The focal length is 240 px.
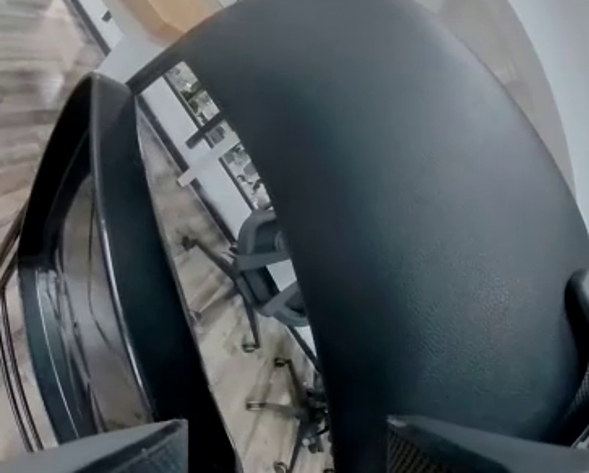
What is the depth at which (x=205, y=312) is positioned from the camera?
108.9cm

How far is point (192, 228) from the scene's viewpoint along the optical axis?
1329mm

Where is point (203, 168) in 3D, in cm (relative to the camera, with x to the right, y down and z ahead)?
(-50.8, -40.3, 137.7)

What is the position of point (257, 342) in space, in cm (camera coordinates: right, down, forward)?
(-19.8, 54.5, 117.8)

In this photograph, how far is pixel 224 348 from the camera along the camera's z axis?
1064 mm

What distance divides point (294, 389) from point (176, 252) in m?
1.092

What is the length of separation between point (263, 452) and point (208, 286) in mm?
893

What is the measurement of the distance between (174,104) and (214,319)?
143.5 centimetres

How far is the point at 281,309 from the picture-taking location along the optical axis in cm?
89.9

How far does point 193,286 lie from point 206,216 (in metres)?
0.534

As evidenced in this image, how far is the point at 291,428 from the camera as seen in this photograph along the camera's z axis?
1112 mm

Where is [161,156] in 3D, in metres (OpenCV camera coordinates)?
(-0.787, -0.512, 1.400)

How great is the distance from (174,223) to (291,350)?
110.5cm

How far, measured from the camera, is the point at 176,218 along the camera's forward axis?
4.093ft

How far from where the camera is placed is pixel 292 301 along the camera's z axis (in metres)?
0.913

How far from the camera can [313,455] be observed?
3.679 ft

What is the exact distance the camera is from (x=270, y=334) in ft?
4.762
